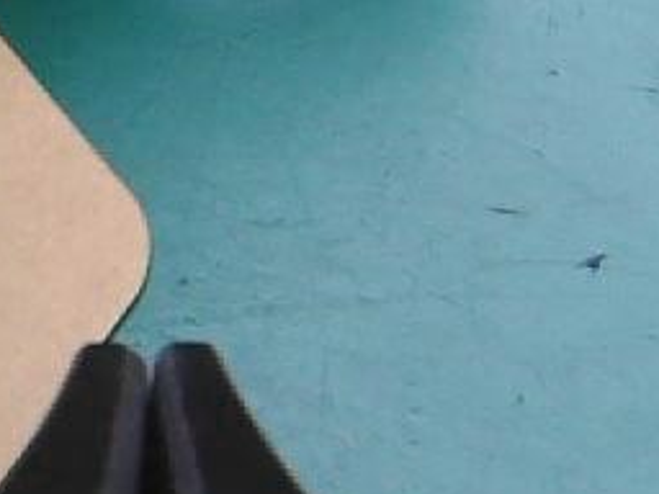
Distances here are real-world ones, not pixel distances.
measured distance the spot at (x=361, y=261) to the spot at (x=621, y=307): 50mm
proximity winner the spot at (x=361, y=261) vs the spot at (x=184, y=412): The spot at (x=184, y=412)
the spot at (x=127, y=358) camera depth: 115mm
